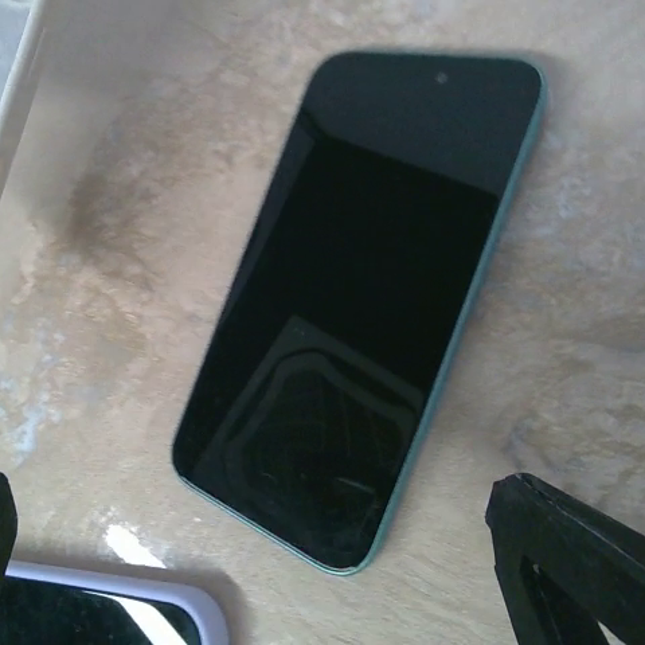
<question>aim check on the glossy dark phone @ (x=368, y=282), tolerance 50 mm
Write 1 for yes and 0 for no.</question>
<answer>1</answer>
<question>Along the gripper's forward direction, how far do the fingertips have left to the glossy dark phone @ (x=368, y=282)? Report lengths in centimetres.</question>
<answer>6.8 cm</answer>
